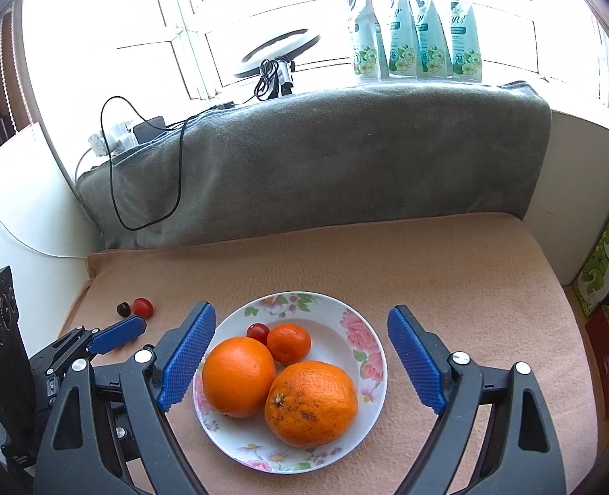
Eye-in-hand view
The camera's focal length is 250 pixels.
Query: How far off is the plate at (x=375, y=372) from whoever took this picture?
Result: 183 millimetres
Query: Tell me the depth offset from the point at (x=127, y=175) to the point at (x=333, y=45).
Result: 444 millimetres
Query: The point at (x=173, y=71) — depth?
Result: 726 millimetres
Query: Length of the straight line joining the point at (x=127, y=175) and the plate at (x=375, y=372)?
Result: 406 millimetres
Query: Report the depth value at the point at (x=383, y=110).
Result: 222 millimetres
Query: Which is closest to the camera between the point at (x=380, y=298) and the point at (x=325, y=240)?
Result: The point at (x=380, y=298)
Query: distance from camera to the point at (x=179, y=219)?
Result: 344 millimetres
